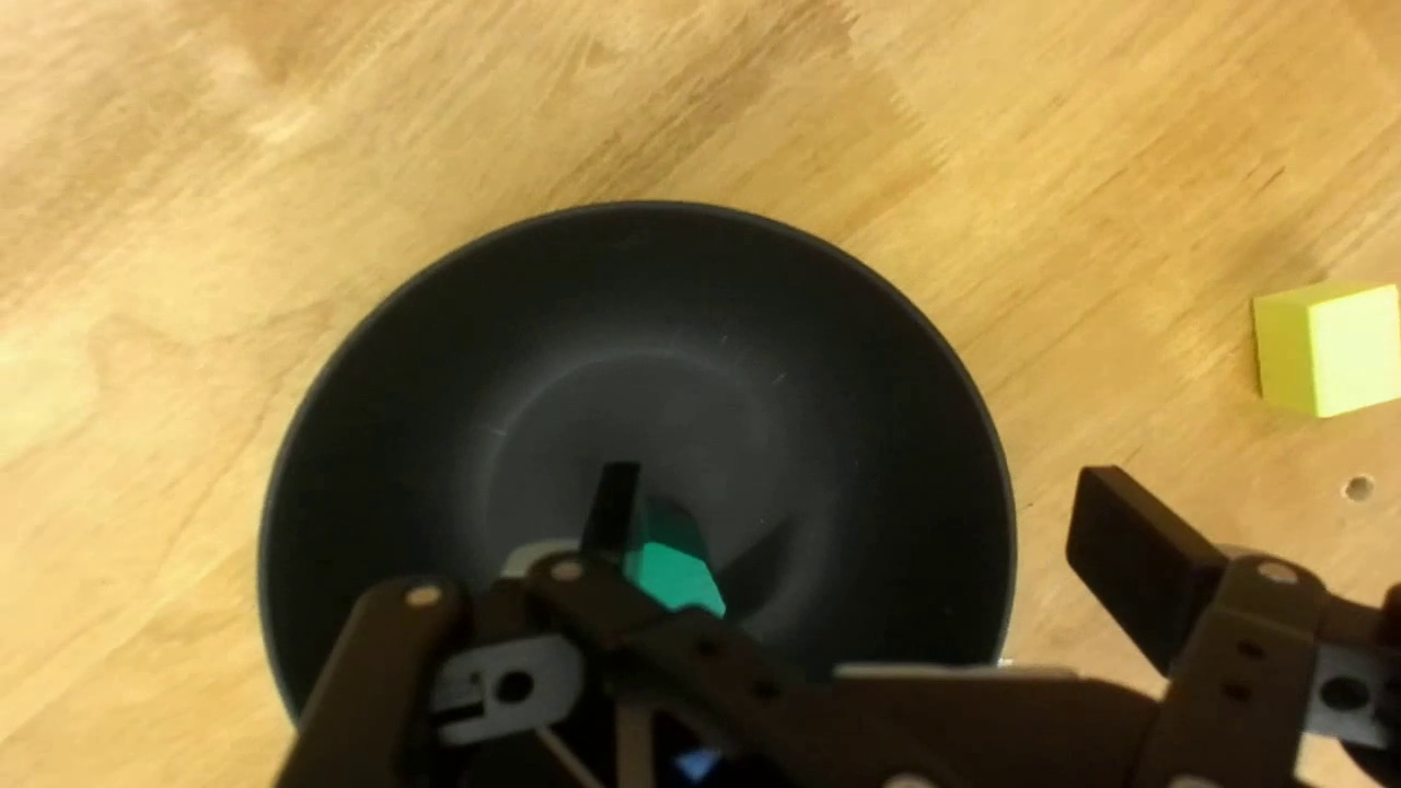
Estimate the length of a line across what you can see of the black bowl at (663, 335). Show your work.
True size ≈ 15.6 cm
Edges: (274, 473), (990, 419)
Size in the image = sqrt((990 - 274)^2 + (473 - 419)^2) = 718 px
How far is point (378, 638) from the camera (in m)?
0.098
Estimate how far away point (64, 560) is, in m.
0.232
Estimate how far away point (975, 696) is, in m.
0.092
